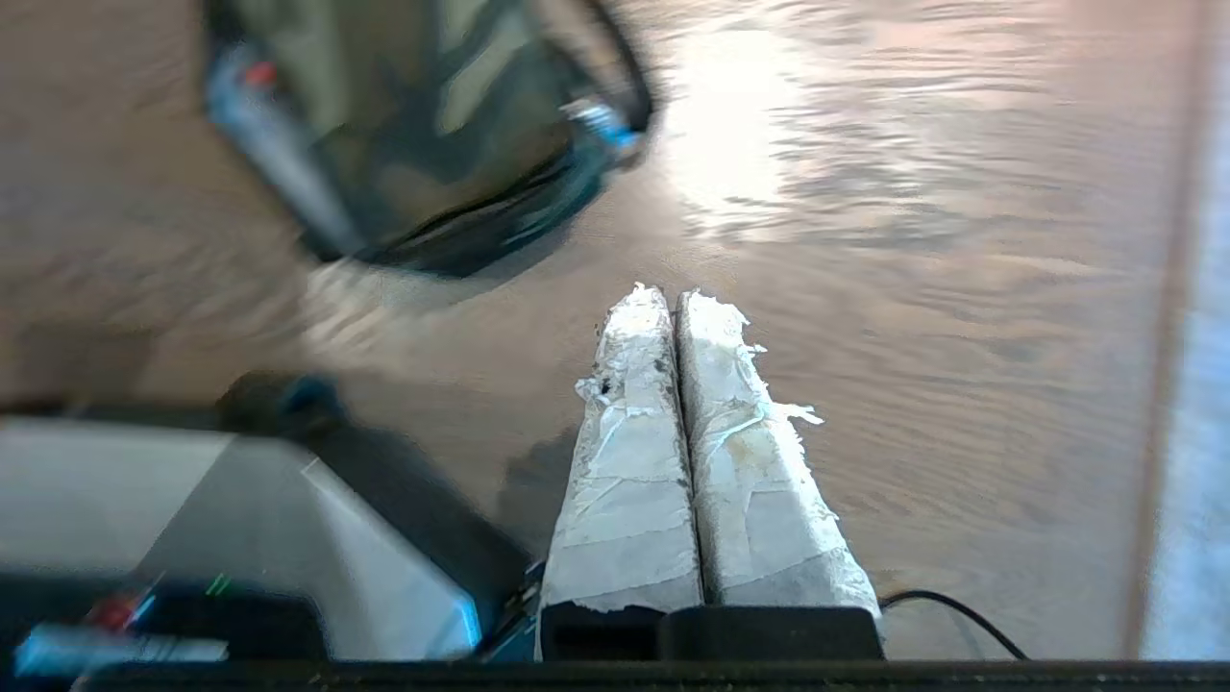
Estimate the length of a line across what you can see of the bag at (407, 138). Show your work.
Actual span: about 33.3 cm
Edge pixels: (225, 138), (637, 138)
Span in pixels = 637 - 225 = 412 px
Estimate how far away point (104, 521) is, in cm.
38.0
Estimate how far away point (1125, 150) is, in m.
0.559
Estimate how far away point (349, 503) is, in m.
0.366
